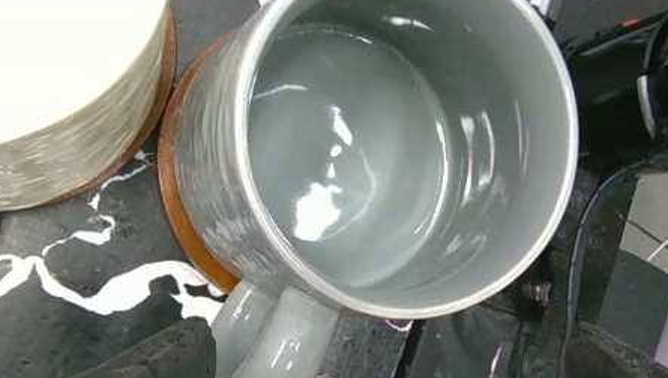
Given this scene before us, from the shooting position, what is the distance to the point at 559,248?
0.900 feet

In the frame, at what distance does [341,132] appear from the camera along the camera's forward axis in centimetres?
23.0

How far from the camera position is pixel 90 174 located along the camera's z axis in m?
0.20

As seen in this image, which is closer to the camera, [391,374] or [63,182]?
[63,182]

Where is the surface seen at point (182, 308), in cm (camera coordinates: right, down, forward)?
(-5.2, 4.2, 22.9)

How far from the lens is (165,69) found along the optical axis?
22.0 centimetres

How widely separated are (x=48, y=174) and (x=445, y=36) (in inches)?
4.47

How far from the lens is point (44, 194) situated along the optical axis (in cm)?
19.2

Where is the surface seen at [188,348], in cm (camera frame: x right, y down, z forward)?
(-2.9, 3.3, 13.3)

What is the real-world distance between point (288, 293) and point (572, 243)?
16.3 cm

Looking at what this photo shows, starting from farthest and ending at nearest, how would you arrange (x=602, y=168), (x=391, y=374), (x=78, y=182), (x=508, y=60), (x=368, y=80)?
1. (x=602, y=168)
2. (x=391, y=374)
3. (x=368, y=80)
4. (x=78, y=182)
5. (x=508, y=60)

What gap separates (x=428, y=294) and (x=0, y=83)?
103 mm

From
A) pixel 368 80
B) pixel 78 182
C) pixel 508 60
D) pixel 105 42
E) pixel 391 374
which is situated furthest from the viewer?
pixel 391 374

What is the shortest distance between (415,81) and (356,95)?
21 mm

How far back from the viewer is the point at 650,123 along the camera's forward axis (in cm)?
21.9

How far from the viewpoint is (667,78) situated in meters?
0.19

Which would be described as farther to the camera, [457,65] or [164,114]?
[164,114]

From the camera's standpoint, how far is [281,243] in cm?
14.4

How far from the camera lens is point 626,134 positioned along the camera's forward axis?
9.62 inches

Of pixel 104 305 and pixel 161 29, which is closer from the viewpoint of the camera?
pixel 161 29

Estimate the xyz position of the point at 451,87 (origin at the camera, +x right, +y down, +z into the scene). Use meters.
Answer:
(0.038, -0.032, 0.210)

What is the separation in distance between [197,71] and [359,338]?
0.11 metres

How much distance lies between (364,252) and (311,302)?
0.225 ft
